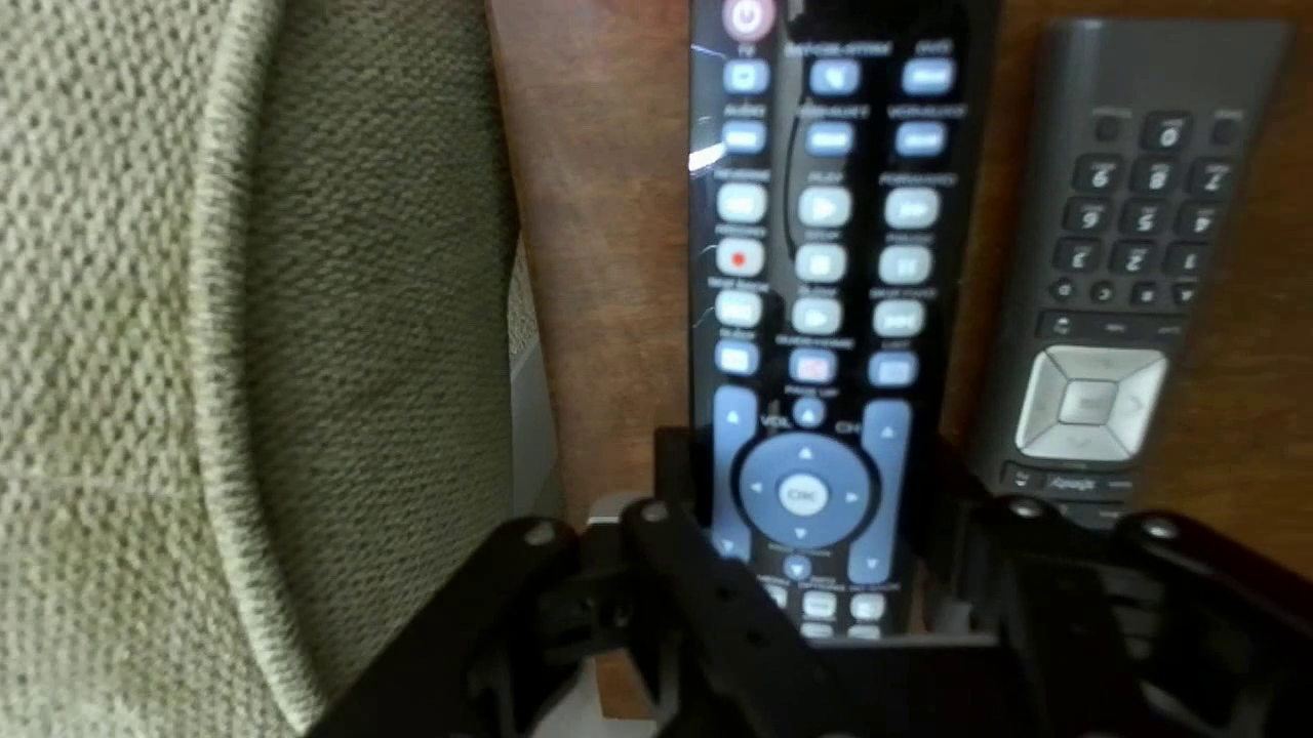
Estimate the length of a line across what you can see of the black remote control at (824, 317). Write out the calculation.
True size: about 4.6 cm
Edge pixels: (690, 315), (951, 320)
Apparent size = sqrt((951 - 690)^2 + (320 - 315)^2) = 261 px
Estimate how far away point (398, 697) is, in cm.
8.2
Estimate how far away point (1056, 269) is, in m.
0.189
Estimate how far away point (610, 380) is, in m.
0.244
